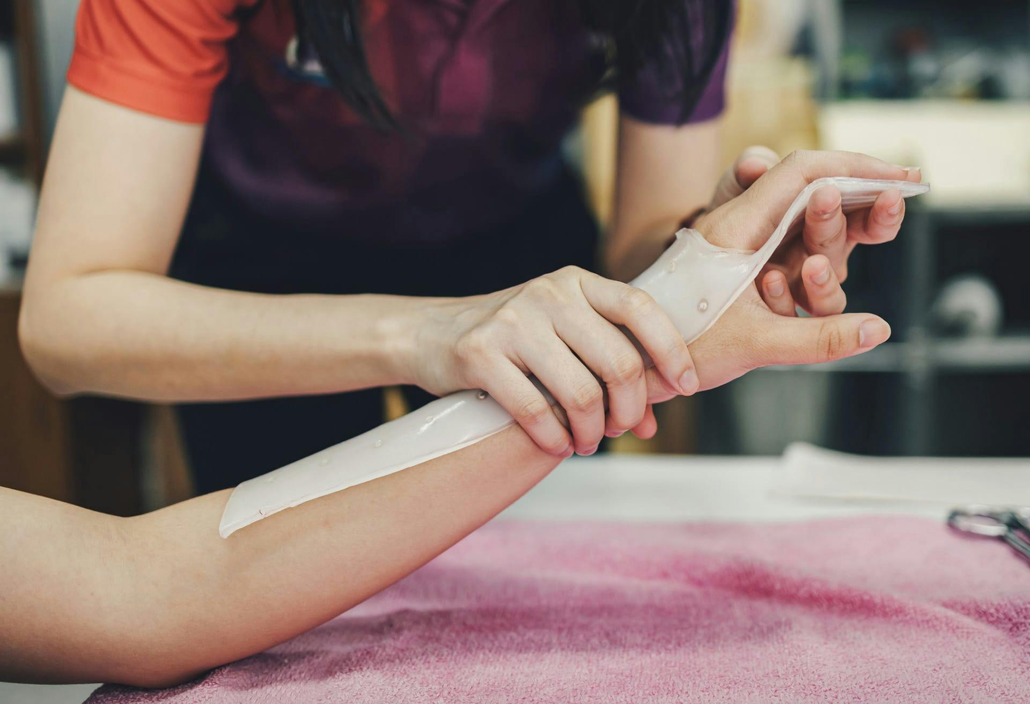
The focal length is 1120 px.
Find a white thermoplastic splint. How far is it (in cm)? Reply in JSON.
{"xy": [476, 416], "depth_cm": 54.1}
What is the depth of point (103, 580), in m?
0.532
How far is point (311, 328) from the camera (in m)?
0.600
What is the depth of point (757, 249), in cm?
55.2
